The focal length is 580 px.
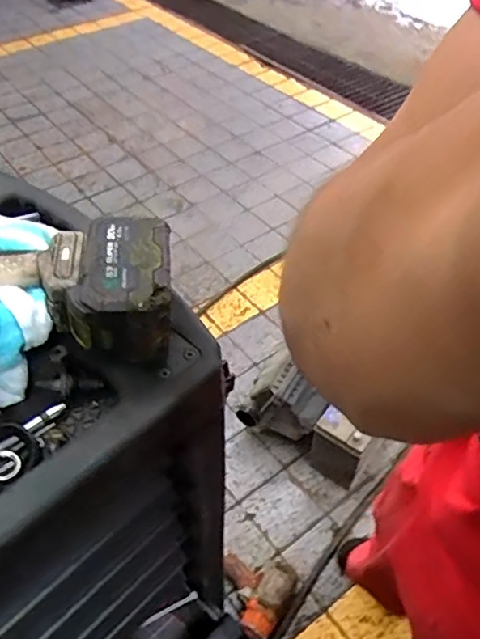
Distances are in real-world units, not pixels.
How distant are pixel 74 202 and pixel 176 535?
184.6 centimetres

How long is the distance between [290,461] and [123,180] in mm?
1459

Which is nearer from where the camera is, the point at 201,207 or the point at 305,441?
the point at 305,441

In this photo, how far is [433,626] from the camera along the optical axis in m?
0.505

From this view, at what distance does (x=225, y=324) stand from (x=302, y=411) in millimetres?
527

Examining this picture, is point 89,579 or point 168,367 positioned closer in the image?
point 168,367

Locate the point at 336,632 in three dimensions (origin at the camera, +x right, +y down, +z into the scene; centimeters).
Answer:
(20.9, 68.2, 127.6)

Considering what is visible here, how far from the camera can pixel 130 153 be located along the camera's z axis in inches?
101.64

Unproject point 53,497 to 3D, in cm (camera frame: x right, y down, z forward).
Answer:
(-13.9, 13.2, 42.6)

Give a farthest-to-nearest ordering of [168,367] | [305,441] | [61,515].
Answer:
[305,441], [168,367], [61,515]

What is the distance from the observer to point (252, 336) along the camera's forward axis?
1831mm

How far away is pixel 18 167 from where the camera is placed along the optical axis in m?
2.521

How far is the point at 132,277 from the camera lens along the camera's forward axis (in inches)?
18.63

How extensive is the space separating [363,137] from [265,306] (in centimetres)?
126.8

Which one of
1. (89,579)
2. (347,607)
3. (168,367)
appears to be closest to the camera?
(168,367)

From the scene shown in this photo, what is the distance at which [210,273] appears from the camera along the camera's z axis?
204.3 cm

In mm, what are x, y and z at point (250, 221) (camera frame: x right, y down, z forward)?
(41, -391, 2277)

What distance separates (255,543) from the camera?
1.393 metres

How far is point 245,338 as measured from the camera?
1.827 meters

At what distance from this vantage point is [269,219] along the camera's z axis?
7.474 feet

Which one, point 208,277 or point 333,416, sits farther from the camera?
point 208,277

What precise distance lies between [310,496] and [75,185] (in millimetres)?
1652

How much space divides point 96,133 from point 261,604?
2270mm
